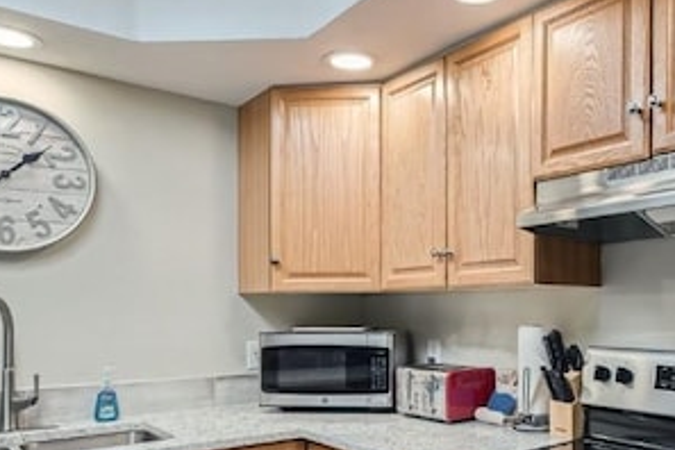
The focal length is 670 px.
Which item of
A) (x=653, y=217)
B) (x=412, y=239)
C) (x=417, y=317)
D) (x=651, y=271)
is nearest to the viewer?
(x=653, y=217)

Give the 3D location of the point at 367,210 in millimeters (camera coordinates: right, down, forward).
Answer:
(119, -46, 2442)

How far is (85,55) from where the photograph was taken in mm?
2477

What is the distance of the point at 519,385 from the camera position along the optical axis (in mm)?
2020

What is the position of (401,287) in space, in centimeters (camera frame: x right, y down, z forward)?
(22, 22, 230)

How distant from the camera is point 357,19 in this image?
2050 millimetres

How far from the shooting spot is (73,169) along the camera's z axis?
257cm

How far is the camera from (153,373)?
103 inches

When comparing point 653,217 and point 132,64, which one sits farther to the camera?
point 132,64

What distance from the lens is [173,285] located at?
8.92ft

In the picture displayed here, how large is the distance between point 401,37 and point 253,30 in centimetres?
45

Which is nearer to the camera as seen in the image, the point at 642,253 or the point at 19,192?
the point at 642,253

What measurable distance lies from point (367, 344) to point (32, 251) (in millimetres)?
1126

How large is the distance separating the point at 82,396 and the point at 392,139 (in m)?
1.38

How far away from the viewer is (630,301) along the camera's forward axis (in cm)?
182

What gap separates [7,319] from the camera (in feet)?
7.65

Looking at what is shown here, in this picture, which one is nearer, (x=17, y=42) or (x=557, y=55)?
(x=557, y=55)

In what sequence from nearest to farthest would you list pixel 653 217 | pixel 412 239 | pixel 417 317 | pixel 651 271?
pixel 653 217 → pixel 651 271 → pixel 412 239 → pixel 417 317

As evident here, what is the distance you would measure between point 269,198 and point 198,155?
0.38 metres

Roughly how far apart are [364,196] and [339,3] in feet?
2.23

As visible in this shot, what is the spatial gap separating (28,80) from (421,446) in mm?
1785

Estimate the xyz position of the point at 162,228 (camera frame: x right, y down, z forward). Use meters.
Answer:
(-0.62, 0.03, 2.72)

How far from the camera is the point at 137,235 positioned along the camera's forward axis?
105 inches
